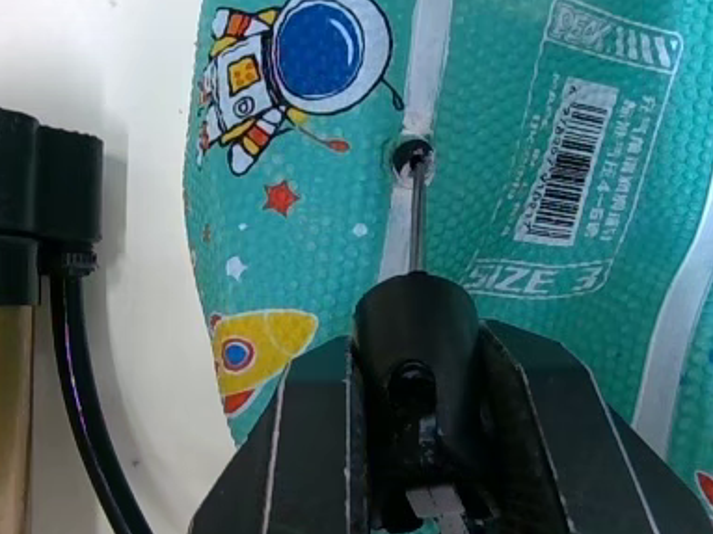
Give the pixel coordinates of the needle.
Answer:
[416, 227]

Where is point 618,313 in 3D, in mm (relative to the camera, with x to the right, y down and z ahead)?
(45, 8, 125)

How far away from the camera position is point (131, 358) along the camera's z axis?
16.6cm

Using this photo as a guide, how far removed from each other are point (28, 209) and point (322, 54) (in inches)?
2.73

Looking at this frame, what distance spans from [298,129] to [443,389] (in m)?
0.053

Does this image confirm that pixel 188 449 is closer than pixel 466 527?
No

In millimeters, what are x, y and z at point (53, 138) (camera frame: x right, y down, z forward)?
(-64, -27, 153)

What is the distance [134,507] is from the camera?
6.19 inches

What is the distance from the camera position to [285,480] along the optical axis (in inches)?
2.68

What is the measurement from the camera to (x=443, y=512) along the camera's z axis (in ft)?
0.274

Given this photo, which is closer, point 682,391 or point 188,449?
point 682,391

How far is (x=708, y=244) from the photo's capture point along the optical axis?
126 millimetres

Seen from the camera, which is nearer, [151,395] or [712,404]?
[712,404]

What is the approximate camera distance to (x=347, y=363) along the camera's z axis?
0.088 metres

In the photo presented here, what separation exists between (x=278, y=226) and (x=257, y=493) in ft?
0.189

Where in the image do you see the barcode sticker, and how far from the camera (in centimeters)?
(576, 118), 12.7 centimeters

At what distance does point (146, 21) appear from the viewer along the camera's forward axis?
176 millimetres

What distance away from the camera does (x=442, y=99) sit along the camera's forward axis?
117 millimetres

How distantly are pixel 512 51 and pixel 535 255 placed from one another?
3.5 cm
